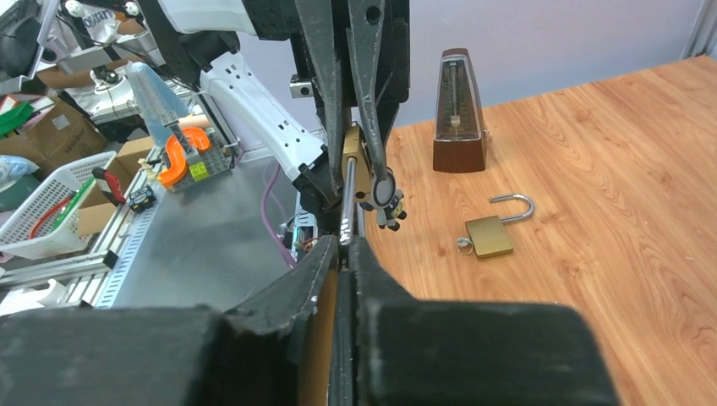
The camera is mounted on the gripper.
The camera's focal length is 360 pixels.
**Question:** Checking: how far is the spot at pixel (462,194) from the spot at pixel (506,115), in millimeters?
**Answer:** 236

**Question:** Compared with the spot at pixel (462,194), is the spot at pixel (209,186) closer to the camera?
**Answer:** No

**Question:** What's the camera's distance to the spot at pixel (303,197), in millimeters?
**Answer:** 540

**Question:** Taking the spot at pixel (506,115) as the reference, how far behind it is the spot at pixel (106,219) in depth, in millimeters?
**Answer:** 146

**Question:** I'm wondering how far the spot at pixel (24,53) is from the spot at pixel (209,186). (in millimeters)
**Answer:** 385

